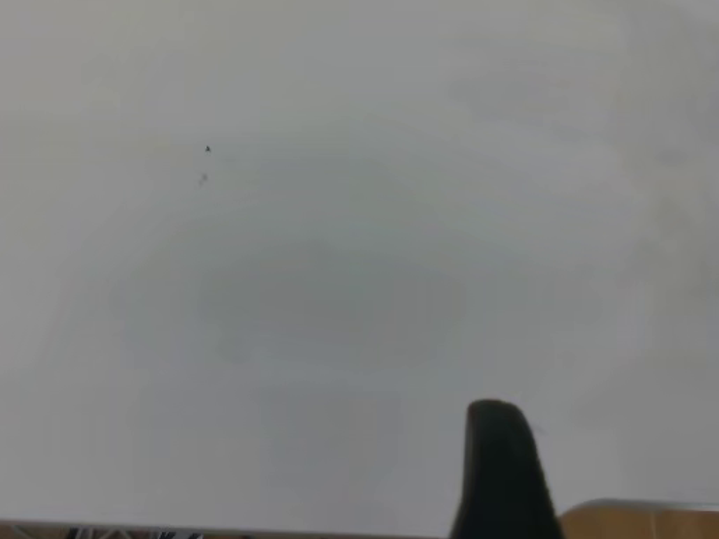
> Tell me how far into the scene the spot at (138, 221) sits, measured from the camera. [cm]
52.1 centimetres
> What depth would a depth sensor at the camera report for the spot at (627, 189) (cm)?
54.9 centimetres
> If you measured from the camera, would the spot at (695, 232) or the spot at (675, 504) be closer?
The spot at (675, 504)
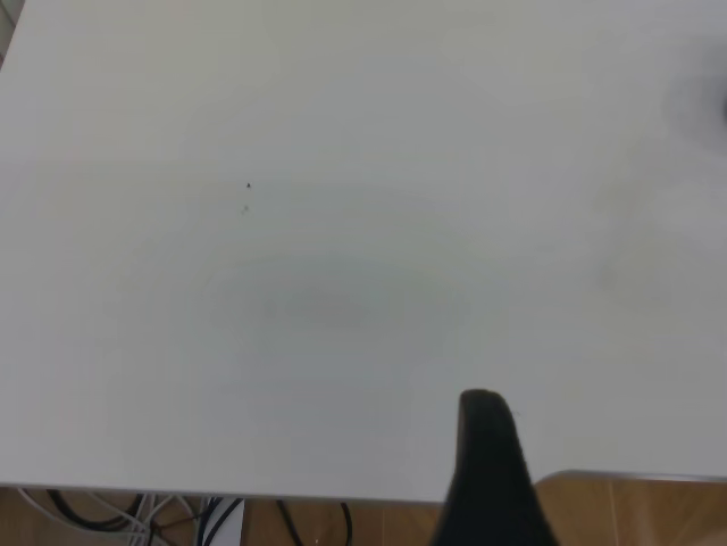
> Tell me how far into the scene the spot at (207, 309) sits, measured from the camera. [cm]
49.9 centimetres
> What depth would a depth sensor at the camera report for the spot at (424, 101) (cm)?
59.1 centimetres
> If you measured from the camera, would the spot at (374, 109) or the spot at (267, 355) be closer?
The spot at (267, 355)
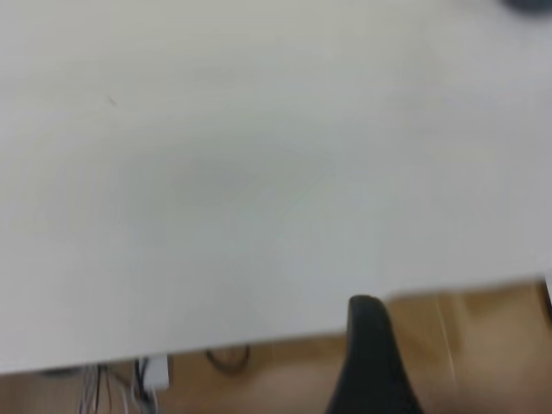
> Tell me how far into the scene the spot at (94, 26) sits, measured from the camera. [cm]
52.3 centimetres
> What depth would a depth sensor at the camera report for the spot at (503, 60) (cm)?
54.2 centimetres
